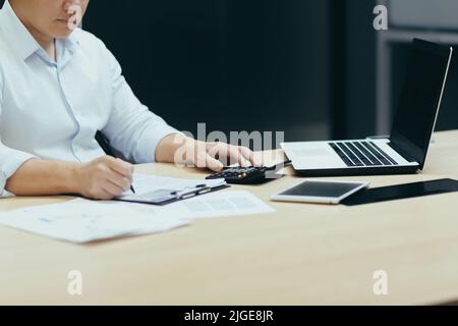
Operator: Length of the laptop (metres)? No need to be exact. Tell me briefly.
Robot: A ruler laid along the laptop would read about 0.4 m.
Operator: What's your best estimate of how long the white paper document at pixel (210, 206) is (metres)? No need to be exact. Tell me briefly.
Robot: Measured end to end, the white paper document at pixel (210, 206) is approximately 0.3 m.
